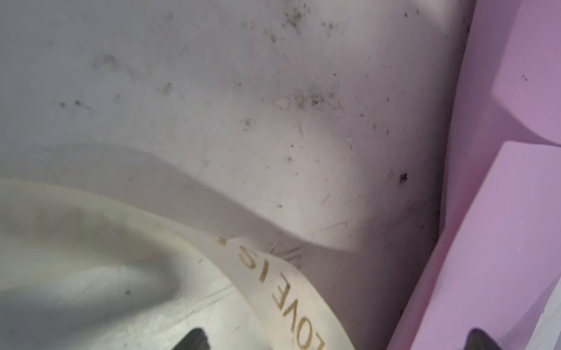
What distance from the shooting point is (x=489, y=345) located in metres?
0.081

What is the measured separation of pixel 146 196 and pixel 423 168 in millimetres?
126

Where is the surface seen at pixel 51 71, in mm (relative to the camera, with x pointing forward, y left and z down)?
(82, 48, -21)

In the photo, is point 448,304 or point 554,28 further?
point 448,304

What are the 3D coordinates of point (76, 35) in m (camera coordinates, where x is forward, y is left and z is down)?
(0.082, 0.043, -0.029)

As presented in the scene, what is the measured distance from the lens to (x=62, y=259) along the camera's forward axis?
0.309 feet

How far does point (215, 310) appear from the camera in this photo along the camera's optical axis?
4.81 inches

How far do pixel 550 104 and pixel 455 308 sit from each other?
0.299 feet

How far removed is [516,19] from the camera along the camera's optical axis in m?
0.109

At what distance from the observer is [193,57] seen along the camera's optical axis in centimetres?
9.4

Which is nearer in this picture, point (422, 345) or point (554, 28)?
point (554, 28)

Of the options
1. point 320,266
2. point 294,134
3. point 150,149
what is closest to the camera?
point 150,149

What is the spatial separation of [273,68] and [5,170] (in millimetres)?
67

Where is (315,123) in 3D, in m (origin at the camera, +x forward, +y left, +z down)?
(0.121, -0.013, -0.018)

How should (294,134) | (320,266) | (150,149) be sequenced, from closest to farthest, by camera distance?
1. (150,149)
2. (294,134)
3. (320,266)

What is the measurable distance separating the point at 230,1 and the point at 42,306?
0.282 feet

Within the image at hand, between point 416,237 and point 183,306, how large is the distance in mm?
122

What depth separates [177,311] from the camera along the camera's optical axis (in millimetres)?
115

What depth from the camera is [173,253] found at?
0.108 m

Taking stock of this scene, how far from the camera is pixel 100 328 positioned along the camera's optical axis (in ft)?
0.342

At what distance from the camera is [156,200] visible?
0.101 m

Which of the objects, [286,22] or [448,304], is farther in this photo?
[448,304]
